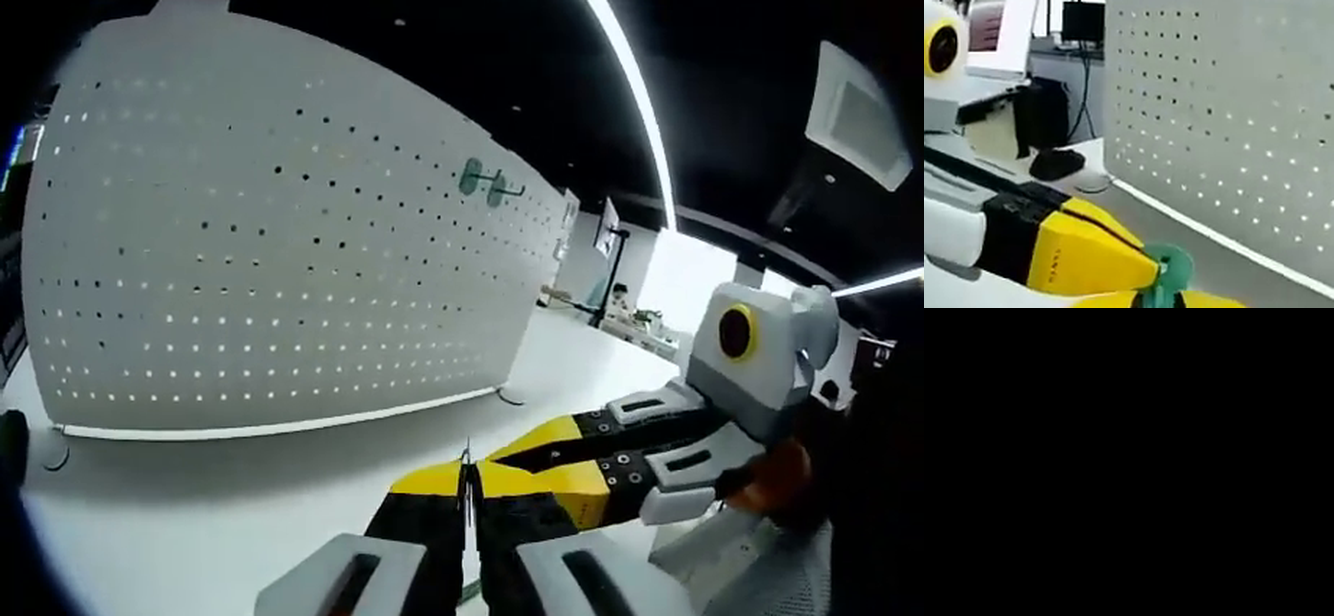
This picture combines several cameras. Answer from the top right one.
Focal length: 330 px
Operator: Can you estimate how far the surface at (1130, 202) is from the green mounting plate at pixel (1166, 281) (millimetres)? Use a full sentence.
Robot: The segment joining the green mounting plate at pixel (1166, 281) and the surface at (1130, 202) has a length of 346 millimetres.
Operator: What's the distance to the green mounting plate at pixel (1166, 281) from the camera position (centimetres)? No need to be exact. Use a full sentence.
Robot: The estimated depth of the green mounting plate at pixel (1166, 281) from the camera is 12 centimetres.
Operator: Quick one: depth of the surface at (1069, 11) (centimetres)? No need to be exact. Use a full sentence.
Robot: The surface at (1069, 11) lies at roughly 267 centimetres from the camera.
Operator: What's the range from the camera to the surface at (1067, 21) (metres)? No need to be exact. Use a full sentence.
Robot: Looking through the camera, the surface at (1067, 21) is about 2.70 metres away.
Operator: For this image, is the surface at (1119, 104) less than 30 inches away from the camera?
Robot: yes
